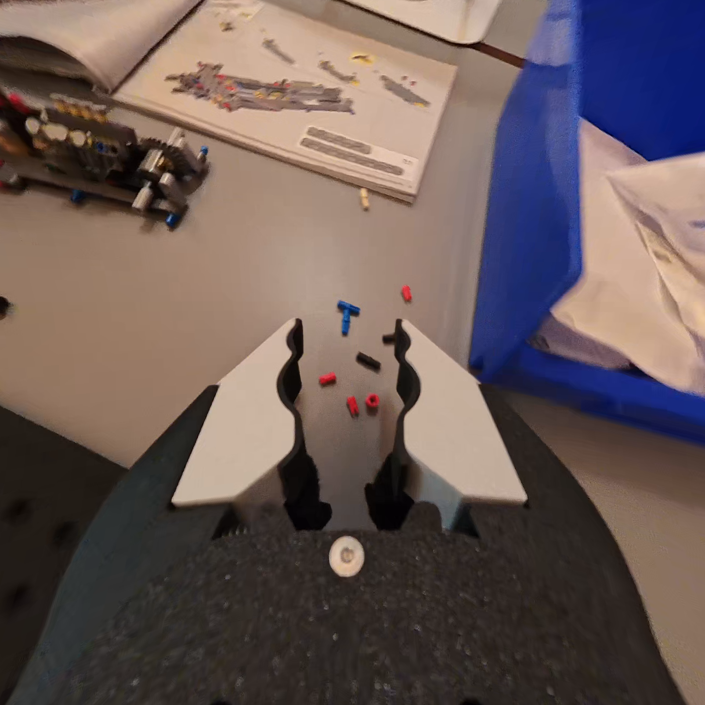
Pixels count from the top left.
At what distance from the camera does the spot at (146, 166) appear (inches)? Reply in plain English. Seen from the camera, the spot at (146, 166) lies at a depth of 7.6 in.
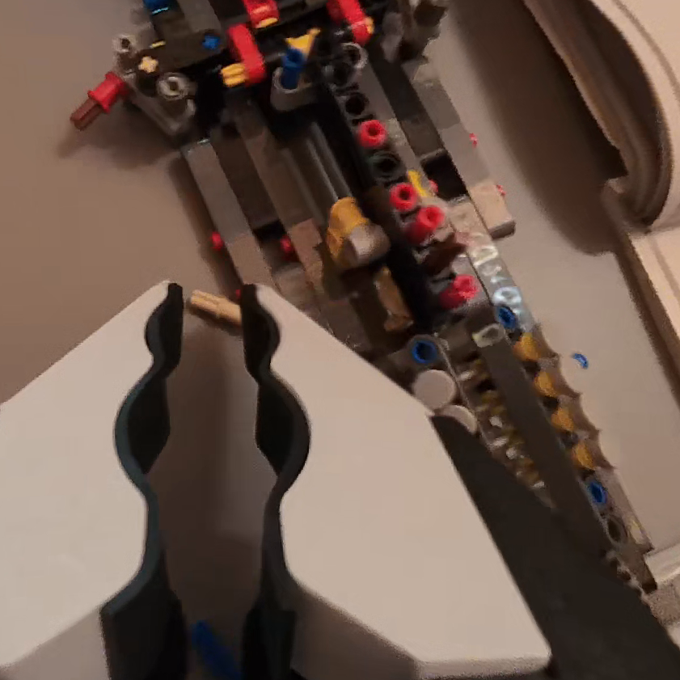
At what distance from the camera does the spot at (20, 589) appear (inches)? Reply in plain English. Seen from the camera, the spot at (20, 589) lies at a depth of 2.5 in.
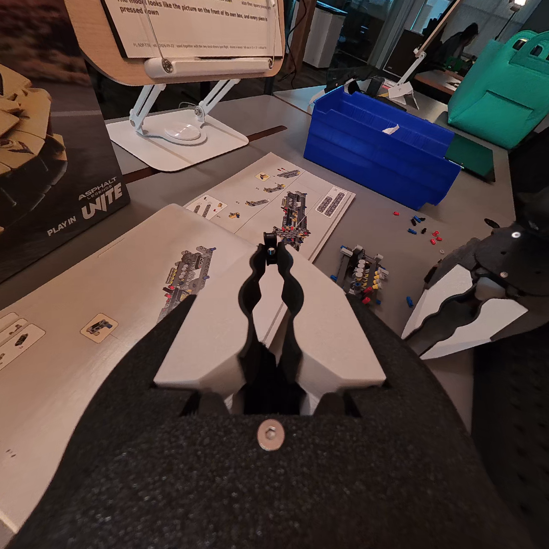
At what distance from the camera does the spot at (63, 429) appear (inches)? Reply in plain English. Seen from the camera, the spot at (63, 429) lies at a depth of 6.3 in.
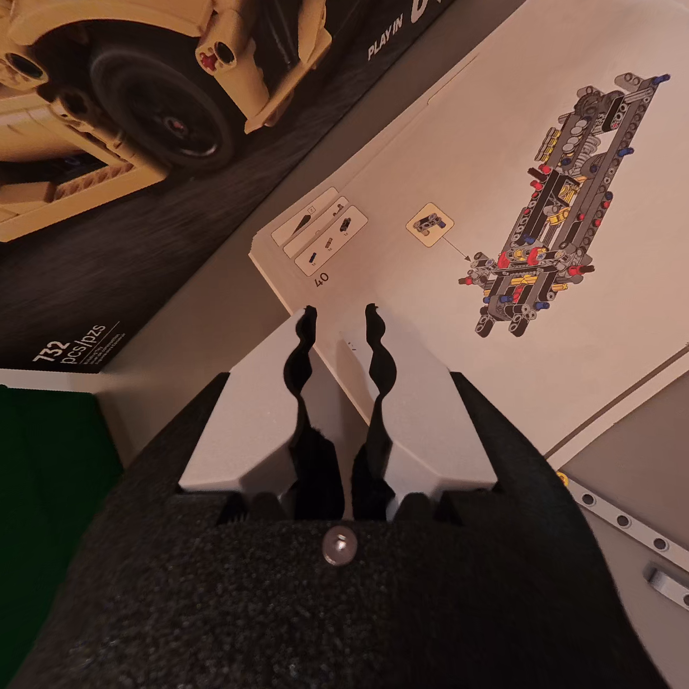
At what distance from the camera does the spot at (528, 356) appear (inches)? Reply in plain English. Seen from the camera, the spot at (528, 356) lies at a depth of 6.1 in.
